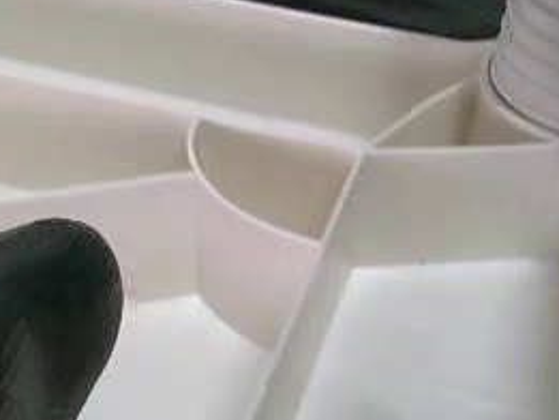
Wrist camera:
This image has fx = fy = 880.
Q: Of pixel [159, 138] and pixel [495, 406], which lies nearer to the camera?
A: pixel [495, 406]
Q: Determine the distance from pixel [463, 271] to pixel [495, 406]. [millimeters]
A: ~39 mm
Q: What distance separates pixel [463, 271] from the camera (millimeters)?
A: ~207 mm
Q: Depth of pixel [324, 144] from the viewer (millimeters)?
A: ~208 mm
